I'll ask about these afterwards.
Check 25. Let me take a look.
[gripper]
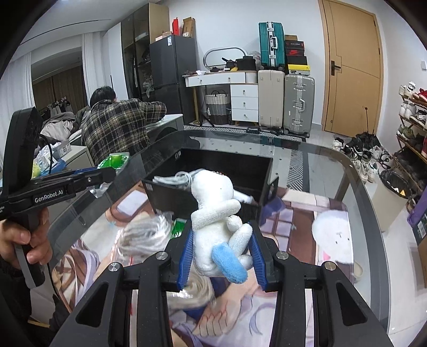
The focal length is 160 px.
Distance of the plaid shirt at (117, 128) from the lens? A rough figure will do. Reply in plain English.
In camera coordinates, the plaid shirt at (117, 128) has a depth of 27 inches.
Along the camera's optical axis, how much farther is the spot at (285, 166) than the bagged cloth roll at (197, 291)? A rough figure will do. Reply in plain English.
Depth-wise, the spot at (285, 166) exceeds the bagged cloth roll at (197, 291) by 9 inches.
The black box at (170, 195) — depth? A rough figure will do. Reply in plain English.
Seen from the camera, the black box at (170, 195) lies at a depth of 9 inches.
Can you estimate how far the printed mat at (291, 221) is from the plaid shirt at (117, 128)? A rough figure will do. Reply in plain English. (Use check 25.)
In the real scene, the plaid shirt at (117, 128) and the printed mat at (291, 221) are separated by 34 inches, point to point.
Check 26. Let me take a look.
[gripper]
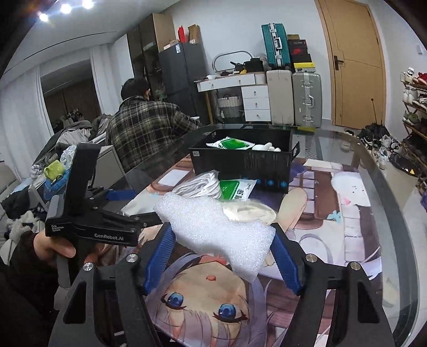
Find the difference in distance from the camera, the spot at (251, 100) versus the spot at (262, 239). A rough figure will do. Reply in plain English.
The difference in camera distance, the spot at (251, 100) minus the spot at (262, 239), is 70 inches.
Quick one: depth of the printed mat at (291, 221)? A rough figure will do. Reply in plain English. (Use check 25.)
The distance between the lens and the printed mat at (291, 221) is 9 inches.
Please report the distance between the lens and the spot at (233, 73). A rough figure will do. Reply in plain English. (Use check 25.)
The depth of the spot at (233, 73) is 63 inches.
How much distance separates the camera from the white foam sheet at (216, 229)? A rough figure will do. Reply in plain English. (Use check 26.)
In camera coordinates, the white foam sheet at (216, 229) has a depth of 4 inches.
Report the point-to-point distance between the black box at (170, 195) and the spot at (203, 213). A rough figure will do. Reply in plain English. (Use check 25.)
The segment joining the black box at (170, 195) and the spot at (203, 213) has a length of 5 inches.
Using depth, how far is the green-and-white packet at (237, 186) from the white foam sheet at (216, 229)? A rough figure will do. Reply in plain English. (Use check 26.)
distance from the green-and-white packet at (237, 186) to the white foam sheet at (216, 229) is roughly 7 inches
